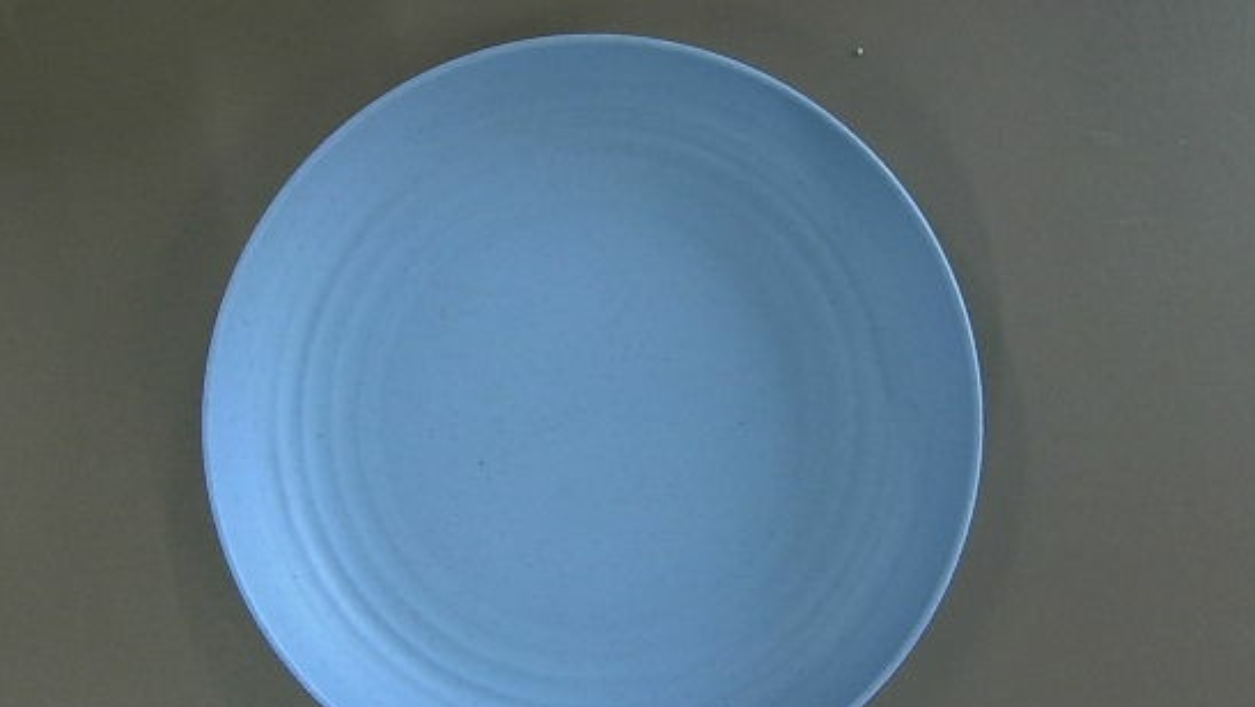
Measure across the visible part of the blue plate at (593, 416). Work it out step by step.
Real span ≈ 23.1 cm
Edges: (205, 423), (980, 423)
Span in the image = 980 - 205 = 775 px
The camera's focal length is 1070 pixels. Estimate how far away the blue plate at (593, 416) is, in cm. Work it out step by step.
Depth = focal length · real span / span in the image = 1070 · 23.1 / 775 = 31.9 cm
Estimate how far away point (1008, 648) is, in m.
0.336
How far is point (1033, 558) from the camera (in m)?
0.337
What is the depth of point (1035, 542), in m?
0.337
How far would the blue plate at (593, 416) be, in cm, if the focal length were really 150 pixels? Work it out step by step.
Depth = focal length · real span / span in the image = 150 · 23.1 / 775 = 4.5 cm
